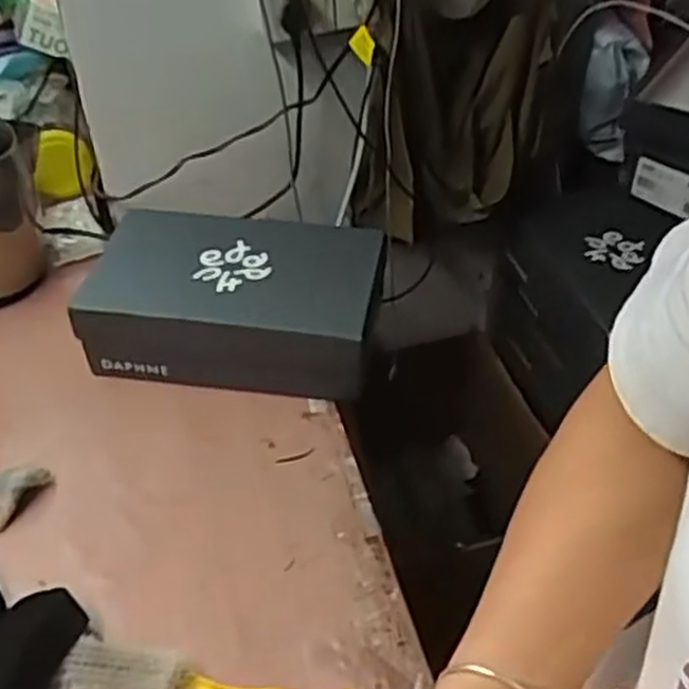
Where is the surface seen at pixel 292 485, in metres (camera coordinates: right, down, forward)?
(-0.049, 0.133, 0.769)

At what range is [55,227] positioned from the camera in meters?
1.038

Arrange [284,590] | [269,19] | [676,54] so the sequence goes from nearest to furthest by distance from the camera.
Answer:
1. [284,590]
2. [269,19]
3. [676,54]

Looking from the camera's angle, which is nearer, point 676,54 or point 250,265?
point 250,265

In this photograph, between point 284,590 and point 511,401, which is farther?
point 511,401

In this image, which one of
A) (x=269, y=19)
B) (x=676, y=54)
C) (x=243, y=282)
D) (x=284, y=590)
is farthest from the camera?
(x=676, y=54)

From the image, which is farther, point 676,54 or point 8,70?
point 8,70

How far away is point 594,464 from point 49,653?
44.4 centimetres

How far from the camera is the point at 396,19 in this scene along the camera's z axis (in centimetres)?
91.5

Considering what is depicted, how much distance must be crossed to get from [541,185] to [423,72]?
0.267 meters

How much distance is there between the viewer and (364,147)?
3.359 ft

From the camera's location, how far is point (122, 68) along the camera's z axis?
1.213m

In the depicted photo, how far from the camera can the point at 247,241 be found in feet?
2.863

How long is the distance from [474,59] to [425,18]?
0.382 ft

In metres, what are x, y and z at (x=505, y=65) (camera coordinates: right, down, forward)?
(0.206, -0.357, 1.057)

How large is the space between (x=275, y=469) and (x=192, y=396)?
13.1 cm

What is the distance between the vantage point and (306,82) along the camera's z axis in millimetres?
976

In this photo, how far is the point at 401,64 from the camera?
3.150ft

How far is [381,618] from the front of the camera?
66.1 cm

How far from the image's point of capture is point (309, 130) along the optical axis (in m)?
1.025

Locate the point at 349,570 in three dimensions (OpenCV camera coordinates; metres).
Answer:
(0.004, 0.193, 0.691)

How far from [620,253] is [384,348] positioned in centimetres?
38.3

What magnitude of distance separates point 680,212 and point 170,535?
70.9 cm
